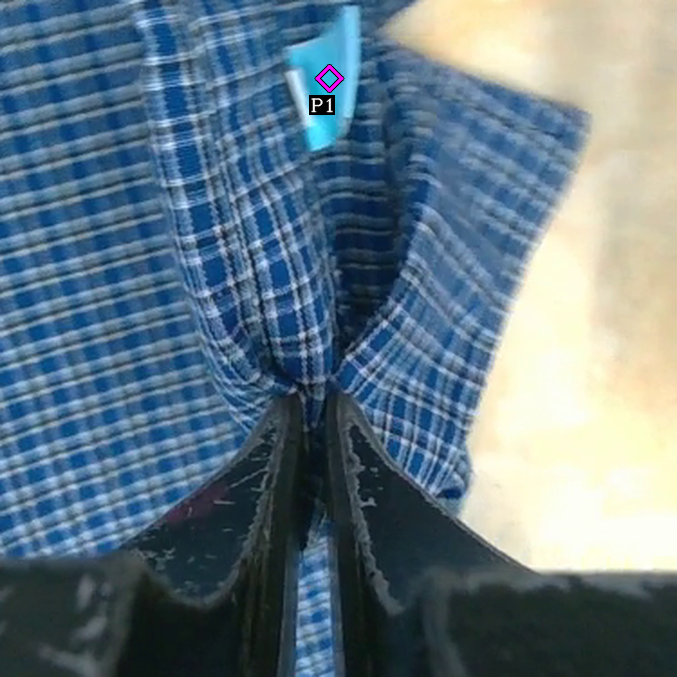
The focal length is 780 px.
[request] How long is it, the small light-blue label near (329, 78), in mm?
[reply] 24 mm
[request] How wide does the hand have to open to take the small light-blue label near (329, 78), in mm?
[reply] 15 mm
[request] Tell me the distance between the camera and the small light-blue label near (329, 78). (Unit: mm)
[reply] 161 mm
